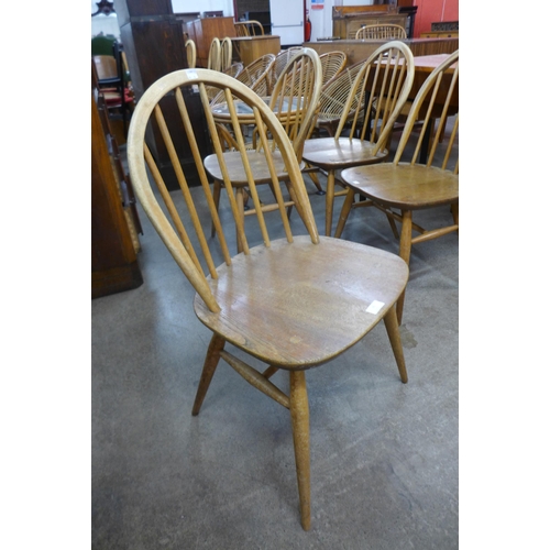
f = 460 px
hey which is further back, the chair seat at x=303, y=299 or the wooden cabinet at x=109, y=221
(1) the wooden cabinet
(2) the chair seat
(1)
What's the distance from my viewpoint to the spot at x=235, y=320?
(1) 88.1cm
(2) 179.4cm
(1)
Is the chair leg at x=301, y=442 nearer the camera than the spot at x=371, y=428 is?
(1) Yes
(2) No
(1)
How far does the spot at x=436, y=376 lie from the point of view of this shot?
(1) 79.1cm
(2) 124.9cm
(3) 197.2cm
(2)
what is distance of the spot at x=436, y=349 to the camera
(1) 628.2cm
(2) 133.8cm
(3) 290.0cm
(2)
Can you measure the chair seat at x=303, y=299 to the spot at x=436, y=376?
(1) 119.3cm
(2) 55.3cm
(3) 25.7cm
(2)
